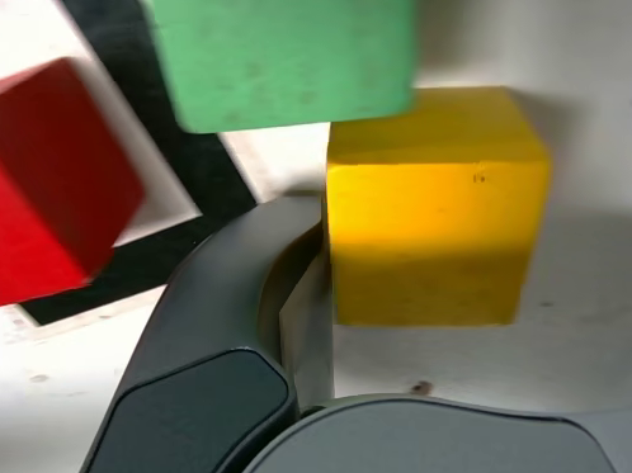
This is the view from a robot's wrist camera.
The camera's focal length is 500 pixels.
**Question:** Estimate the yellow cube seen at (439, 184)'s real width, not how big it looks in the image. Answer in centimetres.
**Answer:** 3.8 cm

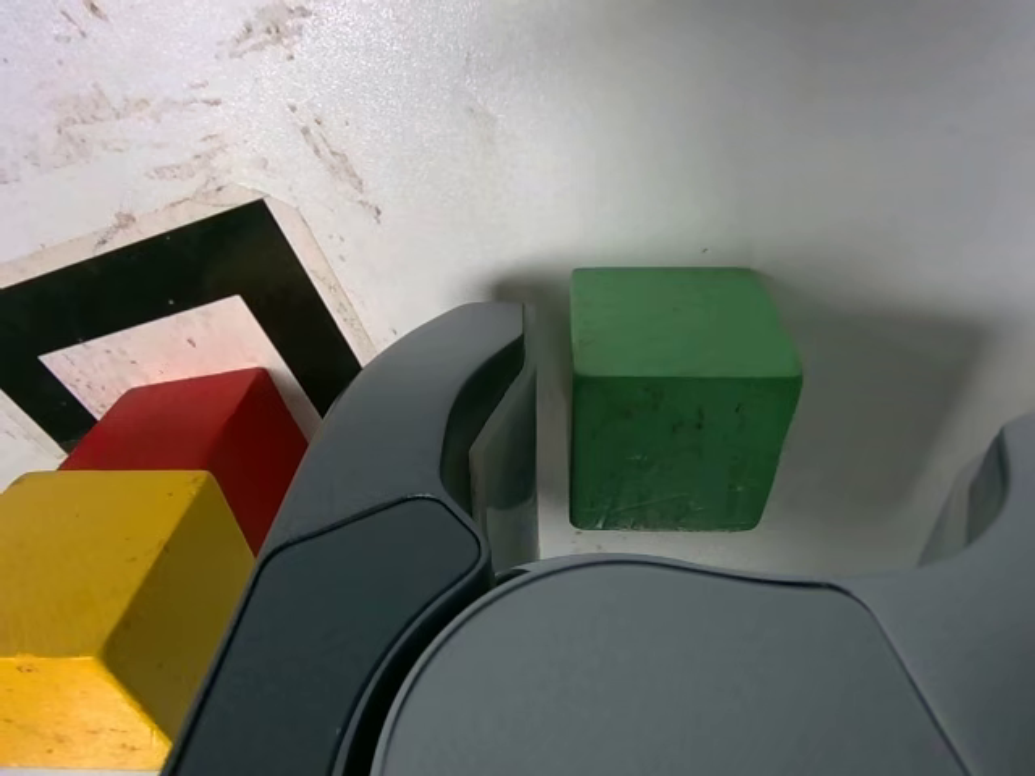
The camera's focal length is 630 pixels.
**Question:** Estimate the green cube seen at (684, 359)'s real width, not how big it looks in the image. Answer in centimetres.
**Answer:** 3.6 cm

